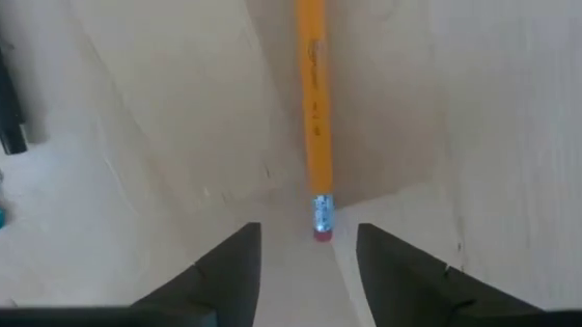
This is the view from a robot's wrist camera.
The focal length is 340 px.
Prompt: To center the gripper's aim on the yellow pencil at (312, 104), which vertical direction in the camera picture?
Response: up

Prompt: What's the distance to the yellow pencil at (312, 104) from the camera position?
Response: about 96 mm

